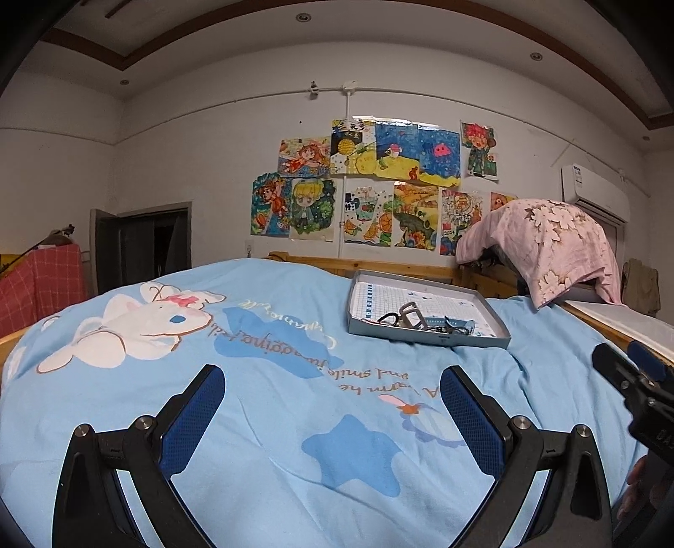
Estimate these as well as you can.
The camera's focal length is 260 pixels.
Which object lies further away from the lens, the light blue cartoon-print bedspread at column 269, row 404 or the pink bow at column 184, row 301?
The pink bow.
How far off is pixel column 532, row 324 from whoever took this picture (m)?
0.469 m.
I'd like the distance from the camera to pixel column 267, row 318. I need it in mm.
420 mm.
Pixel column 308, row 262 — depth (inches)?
55.3 in.
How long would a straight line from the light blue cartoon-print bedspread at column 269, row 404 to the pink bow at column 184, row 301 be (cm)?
26.6 cm.
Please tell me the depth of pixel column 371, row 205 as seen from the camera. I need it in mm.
1331 mm.
